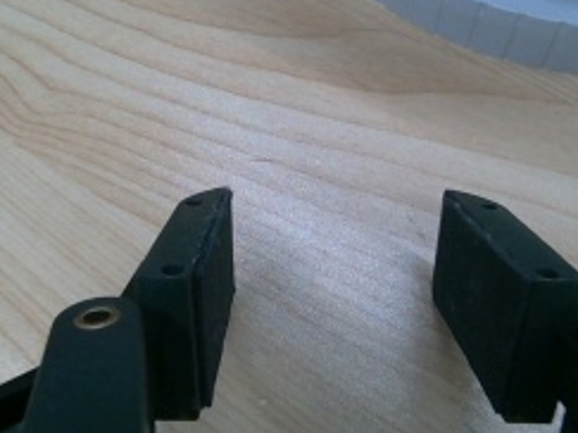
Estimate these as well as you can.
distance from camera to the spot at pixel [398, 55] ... 0.143 meters
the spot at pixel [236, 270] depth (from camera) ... 0.114 meters
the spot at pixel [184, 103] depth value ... 0.139 meters
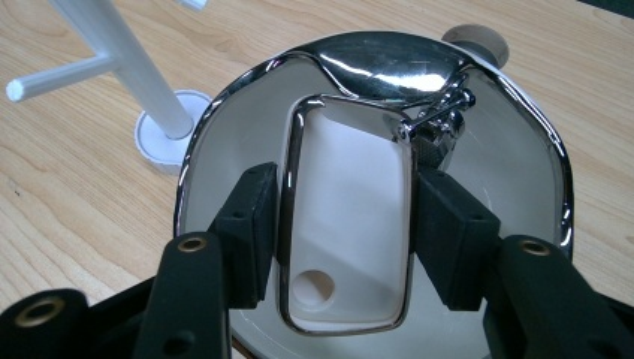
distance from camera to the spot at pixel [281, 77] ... 0.112 meters
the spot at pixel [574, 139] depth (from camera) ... 0.210 meters
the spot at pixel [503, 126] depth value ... 0.110 meters
